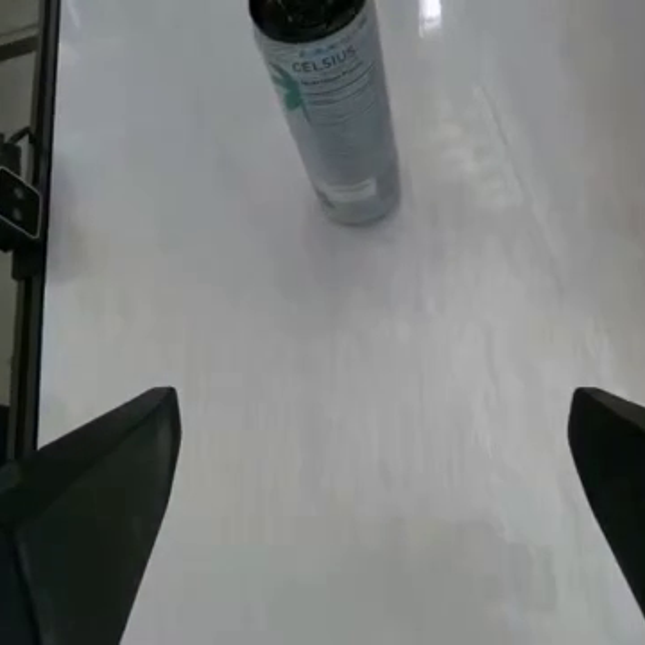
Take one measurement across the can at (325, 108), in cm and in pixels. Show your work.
True size ~ 5.4 cm
Edges: (285, 115), (388, 99)
Apparent size = sqrt((388 - 285)**2 + (115 - 99)**2) = 104 px
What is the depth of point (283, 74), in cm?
27.1
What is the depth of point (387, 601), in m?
0.309
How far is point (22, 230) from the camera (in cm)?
41.4
